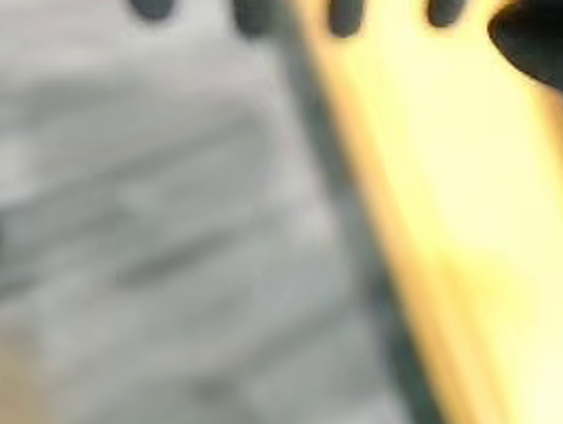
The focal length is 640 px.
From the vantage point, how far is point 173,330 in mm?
531

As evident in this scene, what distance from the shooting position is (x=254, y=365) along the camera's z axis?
55.4cm

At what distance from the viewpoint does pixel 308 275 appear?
581mm

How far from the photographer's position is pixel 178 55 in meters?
0.55

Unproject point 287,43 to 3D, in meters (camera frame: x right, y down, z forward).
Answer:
(0.007, -0.160, 0.590)

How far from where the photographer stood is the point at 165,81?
543mm

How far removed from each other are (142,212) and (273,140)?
13.5cm

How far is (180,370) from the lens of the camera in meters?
0.53

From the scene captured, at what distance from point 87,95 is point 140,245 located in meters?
0.13

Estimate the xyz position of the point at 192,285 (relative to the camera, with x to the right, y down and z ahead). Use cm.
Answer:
(-7.4, 6.0, 54.0)

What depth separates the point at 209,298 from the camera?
0.54m

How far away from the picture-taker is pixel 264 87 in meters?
0.58

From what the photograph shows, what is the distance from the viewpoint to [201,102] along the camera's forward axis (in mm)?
555

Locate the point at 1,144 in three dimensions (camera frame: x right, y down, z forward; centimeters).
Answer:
(-21.8, -5.3, 49.1)
